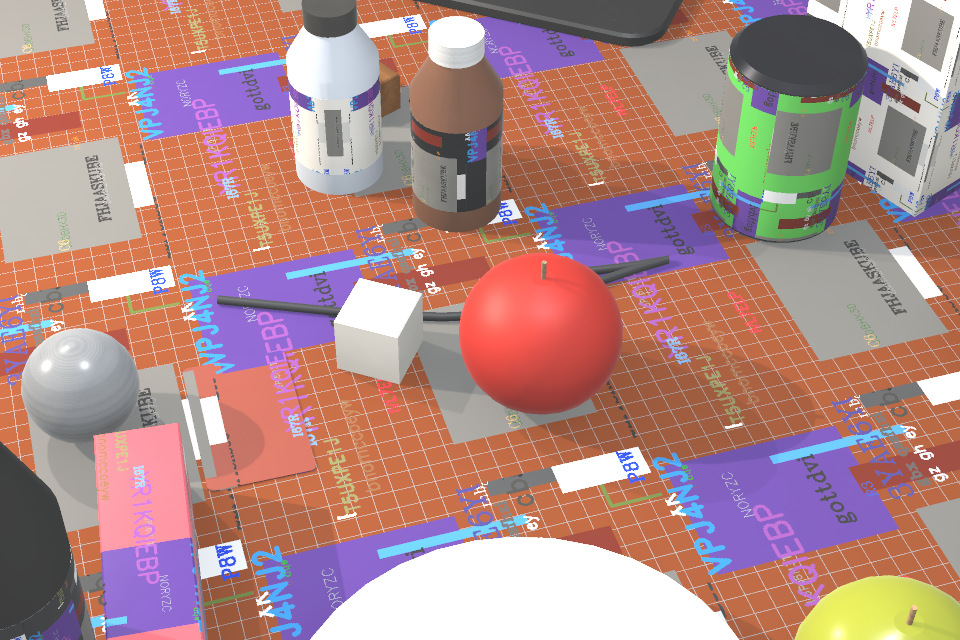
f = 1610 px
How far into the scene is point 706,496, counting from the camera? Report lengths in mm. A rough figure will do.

783 millimeters

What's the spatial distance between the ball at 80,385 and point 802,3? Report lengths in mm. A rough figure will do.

580 millimeters

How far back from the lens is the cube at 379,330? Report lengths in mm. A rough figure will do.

814 millimeters

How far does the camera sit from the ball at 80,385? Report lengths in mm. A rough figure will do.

766 millimeters

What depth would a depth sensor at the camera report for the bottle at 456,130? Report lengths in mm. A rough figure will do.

871 millimeters

